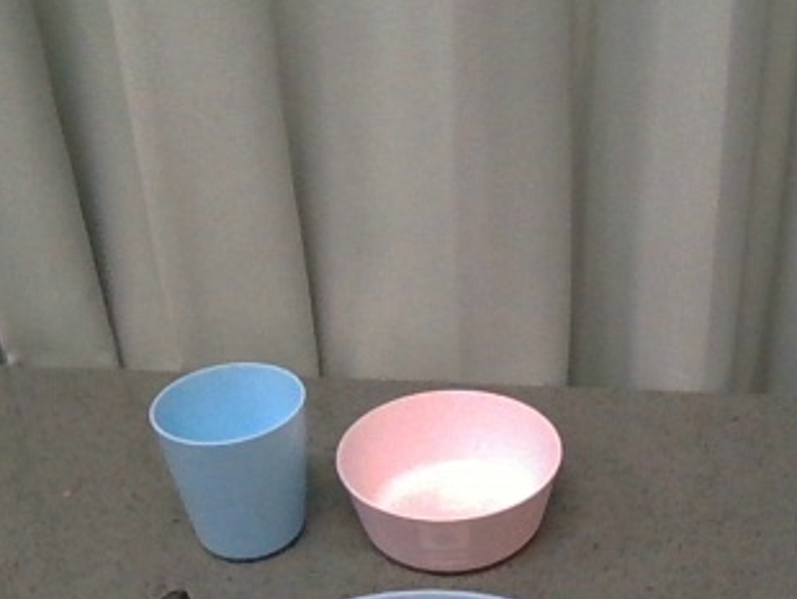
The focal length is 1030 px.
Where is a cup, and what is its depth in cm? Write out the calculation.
Pixel: (242, 497)
Opposite edges: (227, 366), (227, 559)
Apparent size = 559 - 366 = 193 px
Physical size ≈ 10.4 cm
Distance = focal length · physical size / apparent size = 1030 · 10.4 / 193 = 55.5 cm
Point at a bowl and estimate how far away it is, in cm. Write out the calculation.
Pixel: (448, 471)
Opposite edges: (343, 482), (551, 482)
Apparent size = 551 - 343 = 208 px
Physical size ≈ 11.3 cm
Distance = focal length · physical size / apparent size = 1030 · 11.3 / 208 = 56.0 cm
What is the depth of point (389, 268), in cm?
67.2
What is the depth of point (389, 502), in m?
0.58
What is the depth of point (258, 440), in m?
0.50
